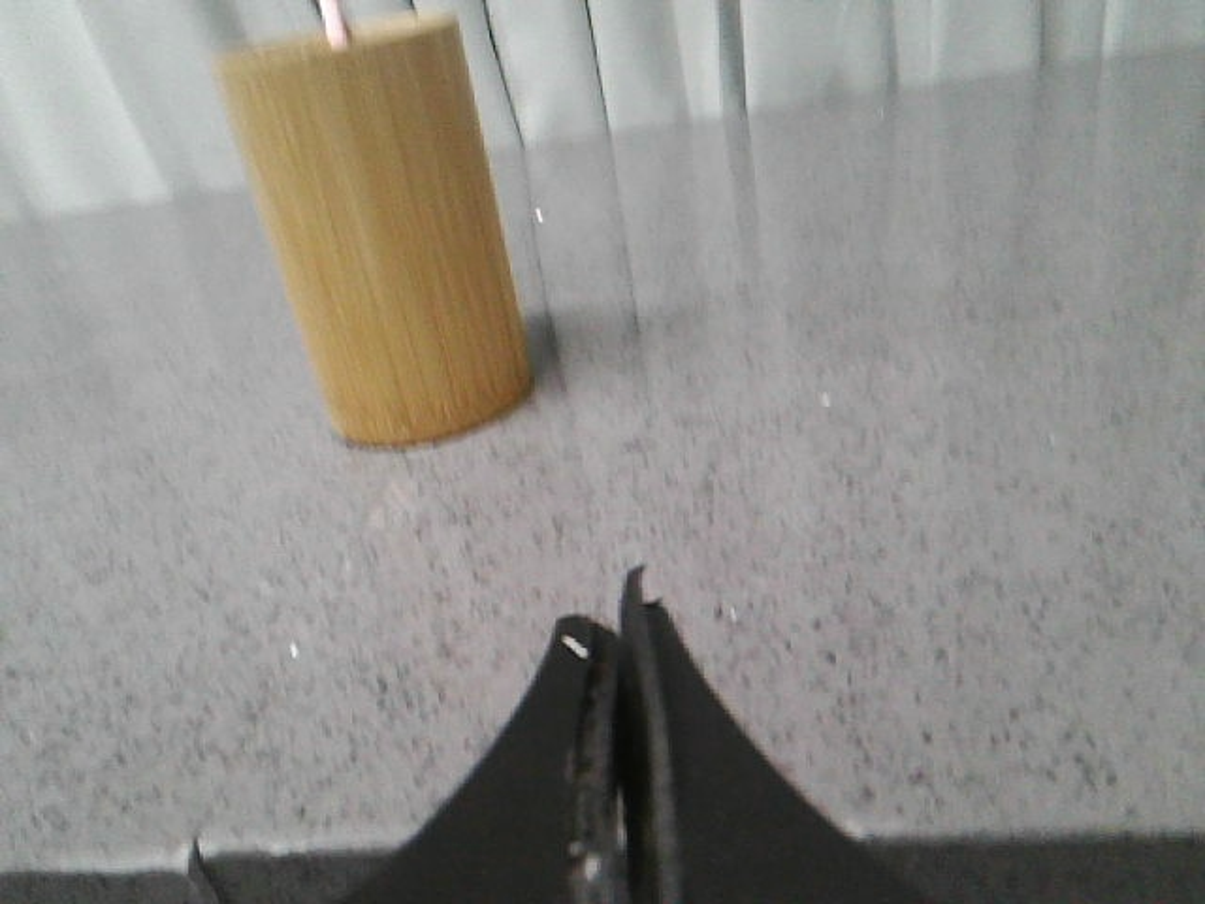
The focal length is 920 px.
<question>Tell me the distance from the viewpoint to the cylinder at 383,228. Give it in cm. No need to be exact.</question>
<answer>30 centimetres</answer>
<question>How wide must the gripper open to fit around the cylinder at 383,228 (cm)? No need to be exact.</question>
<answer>8 centimetres</answer>
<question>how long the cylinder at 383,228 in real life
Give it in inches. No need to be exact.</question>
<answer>5 inches</answer>
